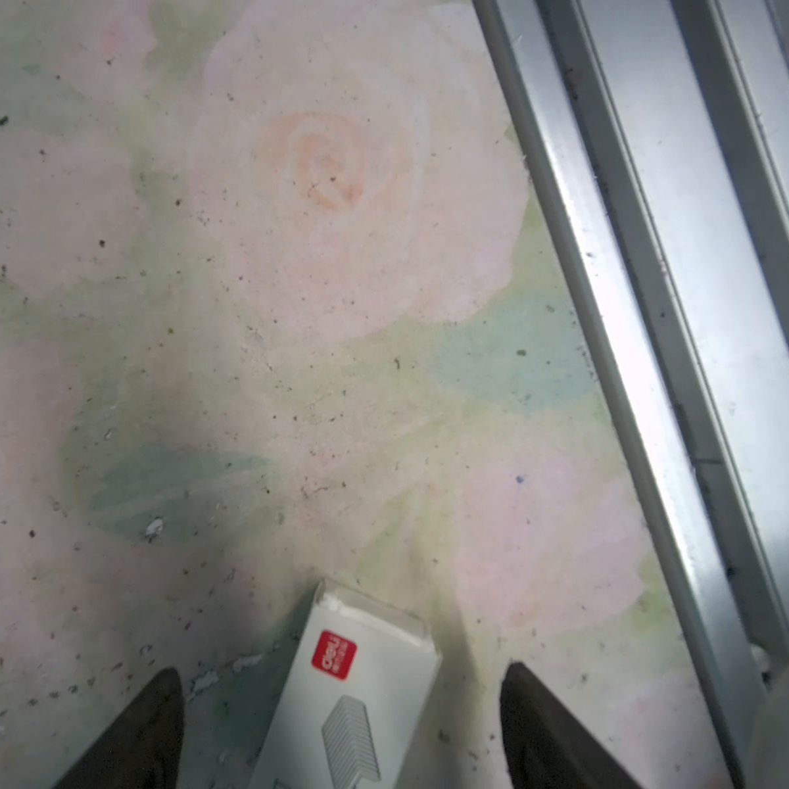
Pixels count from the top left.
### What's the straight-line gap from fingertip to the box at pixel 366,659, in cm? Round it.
1

